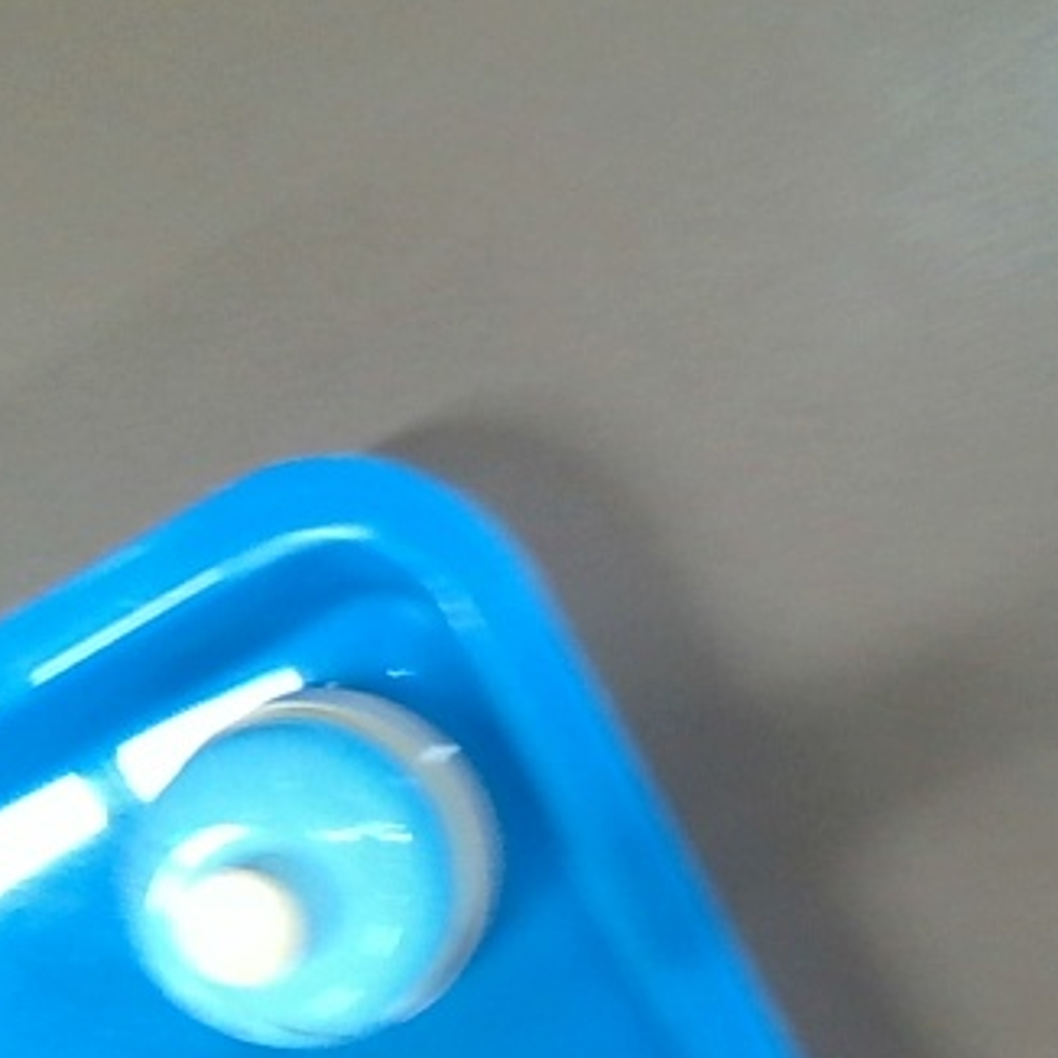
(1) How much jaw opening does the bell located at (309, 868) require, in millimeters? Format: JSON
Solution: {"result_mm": 64}
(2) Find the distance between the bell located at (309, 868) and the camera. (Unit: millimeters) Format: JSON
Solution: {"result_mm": 203}
